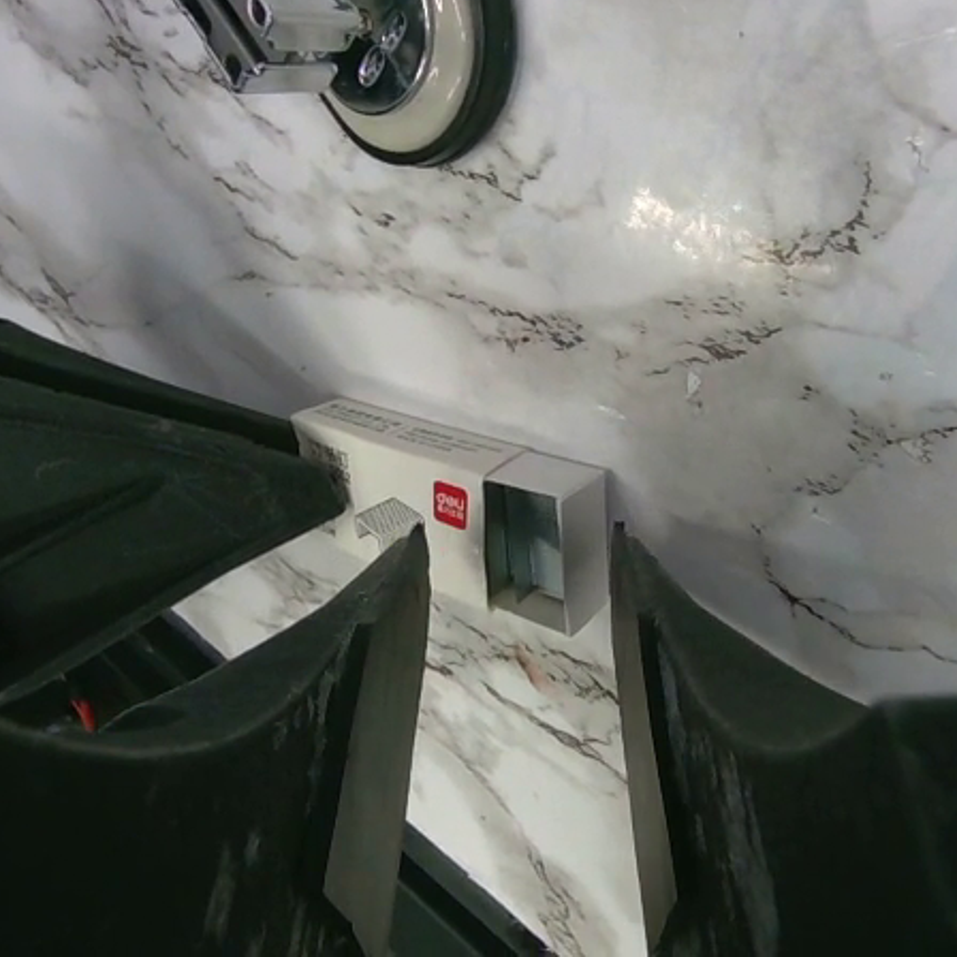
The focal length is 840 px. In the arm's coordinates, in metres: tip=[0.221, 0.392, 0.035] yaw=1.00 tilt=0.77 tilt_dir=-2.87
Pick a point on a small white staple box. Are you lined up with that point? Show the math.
Small white staple box: at (515, 518)
Spot straight below the gripper: (550, 538)
Error right in the picture ≈ -0.008 m
Error up in the picture ≈ 0.002 m
Picture right, in the arm's axes = (cos(yaw), sin(yaw)) = (cos(1.00), sin(1.00)) = (0.540, 0.841)
Picture up, in the arm's axes = (-sin(yaw), cos(yaw)) = (-0.841, 0.540)
Move = error right · picture right + error up · picture up = -0.008 · (0.540, 0.841) + 0.002 · (-0.841, 0.540) = (-0.006, -0.006) m
Goal = tip + move = (0.221, 0.392) + (-0.006, -0.006) = (0.215, 0.386) m
Length of the move = √((-0.006)² + (-0.006)²) = 0.008 m
Lined up (within 0.02 m)? 0.008 < 0.02, so yes
